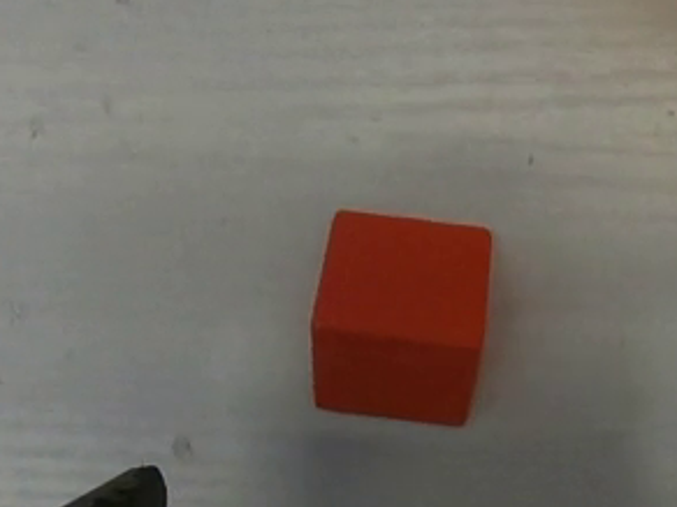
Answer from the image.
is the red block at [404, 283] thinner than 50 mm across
yes

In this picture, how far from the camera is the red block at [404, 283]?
The depth is 16.4 cm.

